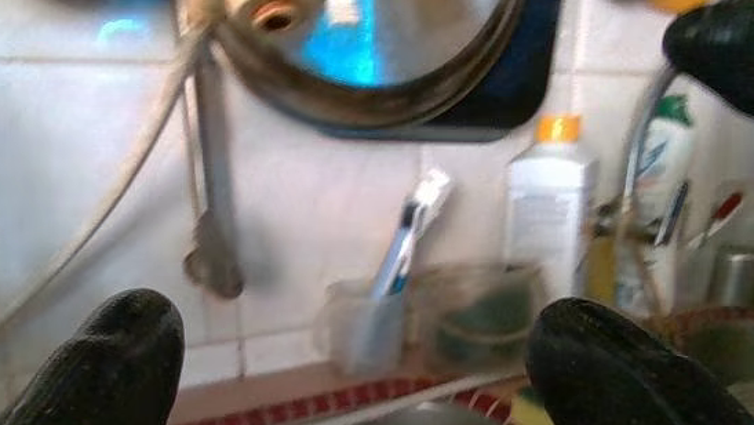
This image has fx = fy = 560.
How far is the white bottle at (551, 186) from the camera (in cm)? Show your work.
True size ≈ 14.1 cm
Edges: (541, 271), (560, 116)
Size in the image = √((560 - 541)² + (271 - 116)²) = 156 px
Depth = focal length × true size / size in the image = 560 × 14.1 / 156 = 50.6 cm
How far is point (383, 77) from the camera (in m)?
0.42
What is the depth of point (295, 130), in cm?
47.6
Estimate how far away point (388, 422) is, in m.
0.47
